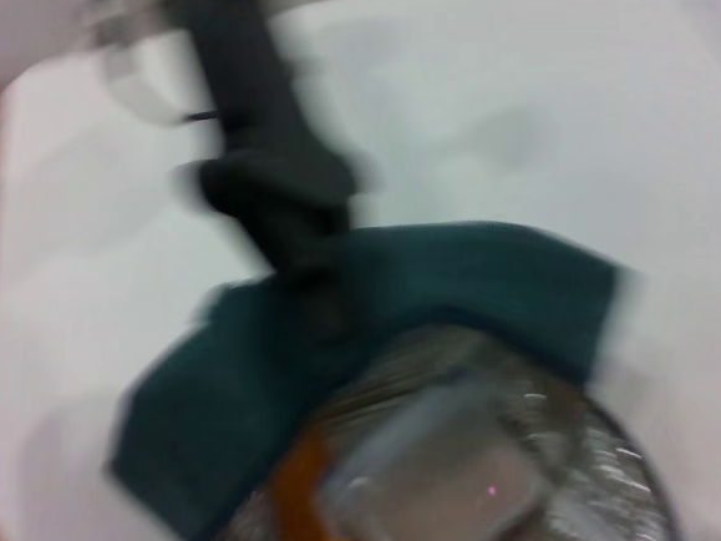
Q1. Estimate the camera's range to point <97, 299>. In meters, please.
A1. ~0.556 meters

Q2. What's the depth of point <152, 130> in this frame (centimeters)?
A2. ~63.2 centimeters

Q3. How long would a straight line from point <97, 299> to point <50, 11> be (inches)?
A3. ~43.9 inches

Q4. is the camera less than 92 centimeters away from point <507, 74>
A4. yep

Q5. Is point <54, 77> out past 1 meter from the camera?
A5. nope

